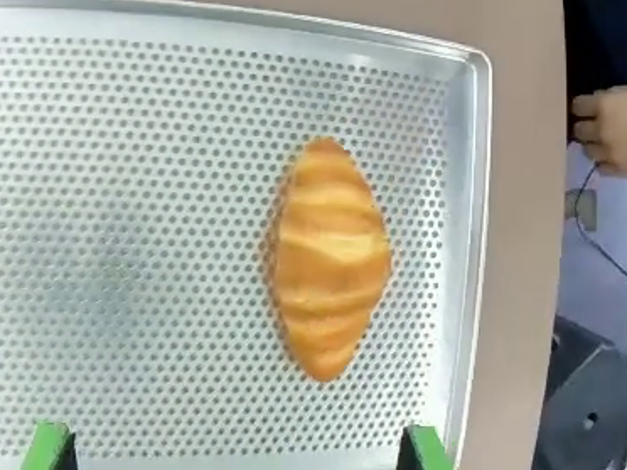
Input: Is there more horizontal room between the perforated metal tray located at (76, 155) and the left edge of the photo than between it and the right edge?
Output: no
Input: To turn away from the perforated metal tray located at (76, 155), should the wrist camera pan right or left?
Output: right
